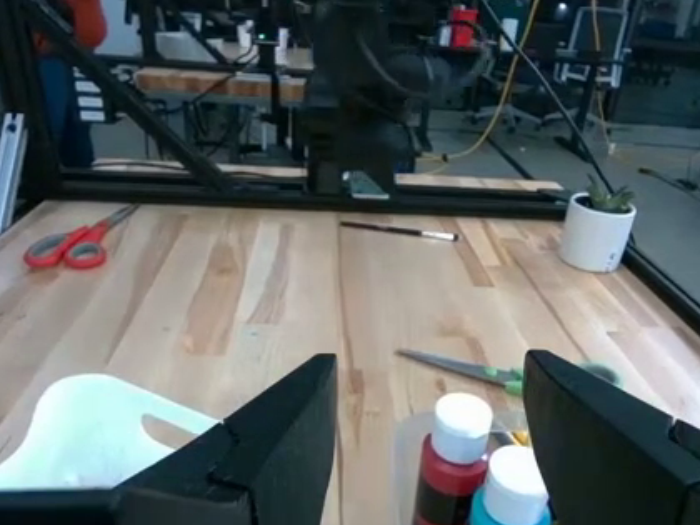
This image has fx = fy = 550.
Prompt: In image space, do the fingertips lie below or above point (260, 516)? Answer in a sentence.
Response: In the image, the fingertips are above point (260, 516).

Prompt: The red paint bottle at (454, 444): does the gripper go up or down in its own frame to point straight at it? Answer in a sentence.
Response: To aim directly at the red paint bottle at (454, 444), the end effector must shift, in its own frame, down.

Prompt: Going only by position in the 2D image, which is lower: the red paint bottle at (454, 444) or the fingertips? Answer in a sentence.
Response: The red paint bottle at (454, 444) is lower in the 2D image.

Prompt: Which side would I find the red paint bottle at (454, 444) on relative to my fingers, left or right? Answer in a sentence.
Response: In this image, the red paint bottle at (454, 444) sits on the gripper's right.

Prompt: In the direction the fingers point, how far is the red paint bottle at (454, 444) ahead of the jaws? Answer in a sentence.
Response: To be level with the red paint bottle at (454, 444), the gripper must still advance 10.7 cm.

